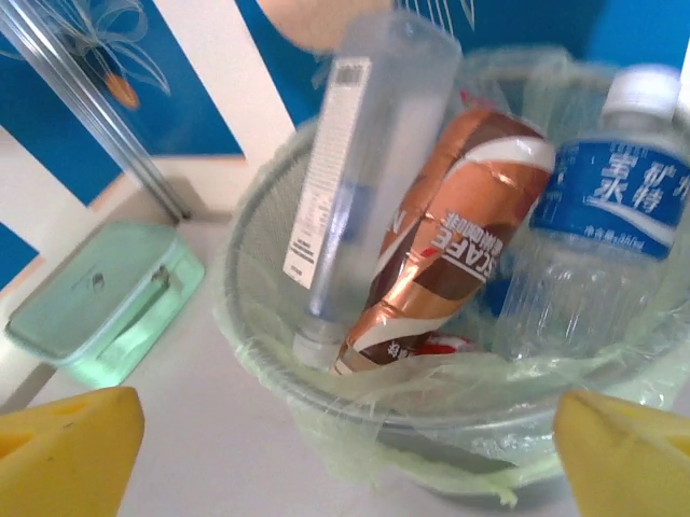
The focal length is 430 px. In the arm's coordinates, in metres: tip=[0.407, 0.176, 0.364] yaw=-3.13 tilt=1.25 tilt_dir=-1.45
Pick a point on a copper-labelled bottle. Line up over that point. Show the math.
Copper-labelled bottle: at (453, 225)
Where the gripper would land: (412, 494)
Gap right in the picture: about 0.033 m
Gap up in the picture: about 0.107 m
Picture right, in the arm's axes = (cos(yaw), sin(yaw)) = (cos(-3.13), sin(-3.13)) = (-1.000, -0.012)
Picture up, in the arm's axes = (-sin(yaw), cos(yaw)) = (0.012, -1.000)
Move = gap right * picture right + gap up * picture up = 0.033 * (-1.000, -0.012) + 0.107 * (0.012, -1.000) = (-0.032, -0.107) m
New position = tip + move = (0.407, 0.176) + (-0.032, -0.107) = (0.375, 0.069) m
Length of the move = sqrt((-0.032)^2 + (-0.107)^2) = 0.112 m
Lined up to begin with (within 0.02 m)? 0.112 >= 0.02, so no
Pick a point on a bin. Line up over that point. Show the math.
Bin: at (323, 409)
Where the gripper would land: (412, 494)
Gap right in the picture: about -0.033 m
Gap up in the picture: about 0.034 m
Picture right, in the arm's axes = (cos(yaw), sin(yaw)) = (cos(-3.13), sin(-3.13)) = (-1.000, -0.012)
Picture up, in the arm's axes = (-sin(yaw), cos(yaw)) = (0.012, -1.000)
Move = gap right * picture right + gap up * picture up = -0.033 * (-1.000, -0.012) + 0.034 * (0.012, -1.000) = (0.033, -0.034) m
New position = tip + move = (0.407, 0.176) + (0.033, -0.034) = (0.440, 0.142) m
Length of the move = sqrt(0.033^2 + (-0.034)^2) = 0.047 m
Lined up to begin with (within 0.02 m)? 0.047 >= 0.02, so no
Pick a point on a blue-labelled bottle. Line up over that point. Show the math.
Blue-labelled bottle: at (604, 215)
Where the gripper would land: (412, 494)
Gap right in the picture: about 0.099 m
Gap up in the picture: about 0.106 m
Picture right, in the arm's axes = (cos(yaw), sin(yaw)) = (cos(-3.13), sin(-3.13)) = (-1.000, -0.012)
Picture up, in the arm's axes = (-sin(yaw), cos(yaw)) = (0.012, -1.000)
Move = gap right * picture right + gap up * picture up = 0.099 * (-1.000, -0.012) + 0.106 * (0.012, -1.000) = (-0.098, -0.107) m
New position = tip + move = (0.407, 0.176) + (-0.098, -0.107) = (0.309, 0.069) m
Length of the move = sqrt((-0.098)^2 + (-0.107)^2) = 0.145 m
Lined up to begin with (within 0.02 m)? 0.145 >= 0.02, so no
